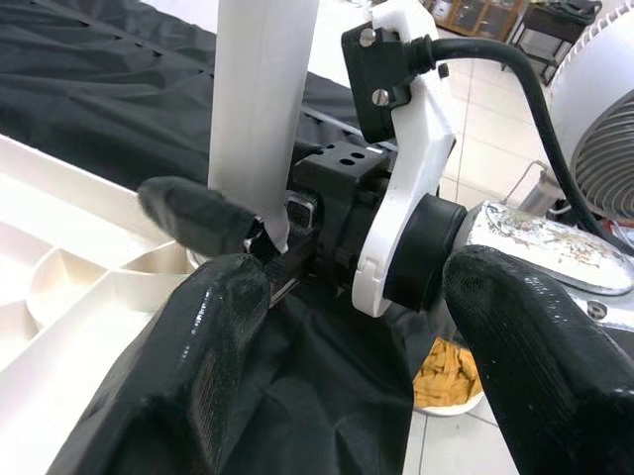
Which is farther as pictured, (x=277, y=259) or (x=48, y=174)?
(x=48, y=174)

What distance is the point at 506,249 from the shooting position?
5.03 inches

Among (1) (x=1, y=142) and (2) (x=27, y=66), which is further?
(2) (x=27, y=66)

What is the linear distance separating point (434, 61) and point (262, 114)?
0.060 meters

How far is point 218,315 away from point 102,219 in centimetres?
18.5

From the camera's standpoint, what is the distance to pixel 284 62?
13.5 cm

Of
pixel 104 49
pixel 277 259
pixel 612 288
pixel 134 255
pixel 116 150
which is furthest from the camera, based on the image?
pixel 104 49

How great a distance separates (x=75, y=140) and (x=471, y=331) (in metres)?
0.279

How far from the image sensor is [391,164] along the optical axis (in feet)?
0.556

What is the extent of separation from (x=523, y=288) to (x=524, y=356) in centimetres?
1.2

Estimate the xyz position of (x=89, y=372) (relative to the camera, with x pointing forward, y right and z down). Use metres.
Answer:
(0.152, -0.088, 0.052)

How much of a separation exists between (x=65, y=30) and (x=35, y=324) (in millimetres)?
329

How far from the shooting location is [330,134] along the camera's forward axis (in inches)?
15.33

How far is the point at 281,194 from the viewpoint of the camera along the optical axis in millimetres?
167

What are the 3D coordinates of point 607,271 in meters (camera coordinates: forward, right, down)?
(0.125, 0.090, 0.011)

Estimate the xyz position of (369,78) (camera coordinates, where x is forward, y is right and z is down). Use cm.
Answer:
(13.7, 1.7, -5.3)

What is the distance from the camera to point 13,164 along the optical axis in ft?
0.735

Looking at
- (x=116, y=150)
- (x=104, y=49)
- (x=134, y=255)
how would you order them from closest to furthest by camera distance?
(x=134, y=255) < (x=116, y=150) < (x=104, y=49)

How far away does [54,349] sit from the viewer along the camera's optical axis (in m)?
0.149

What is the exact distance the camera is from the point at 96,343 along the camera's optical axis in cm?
16.1

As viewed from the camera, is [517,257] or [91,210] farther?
[91,210]

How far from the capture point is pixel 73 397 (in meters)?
0.145

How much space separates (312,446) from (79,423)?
0.121 metres
